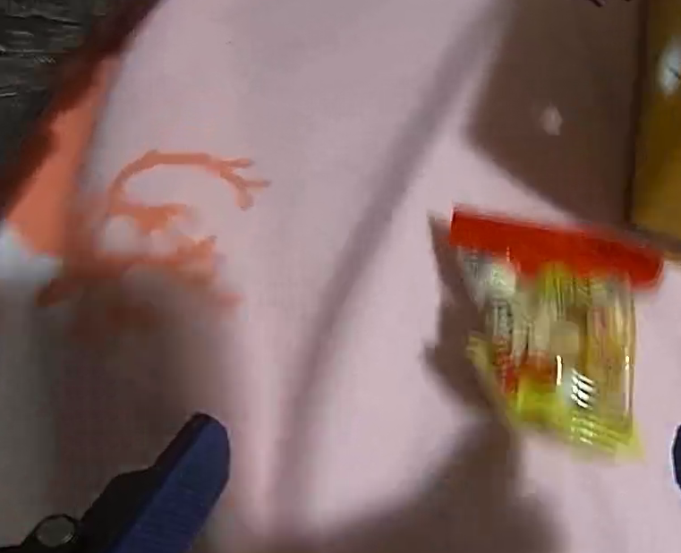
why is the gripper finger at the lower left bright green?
It's not green, it's dark blue.
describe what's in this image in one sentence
A blurry wrist-camera view of a small shiny packet with a red top edge and yellow bottom lying on a pale pink surface with an orange branch-like print, with a dark blue gripper finger at the lower left.
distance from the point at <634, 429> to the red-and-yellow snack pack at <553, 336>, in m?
0.047 m
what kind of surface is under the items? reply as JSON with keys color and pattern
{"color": "pale pink", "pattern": "orange branch-like design"}
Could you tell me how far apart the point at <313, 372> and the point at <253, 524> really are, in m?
0.054 m
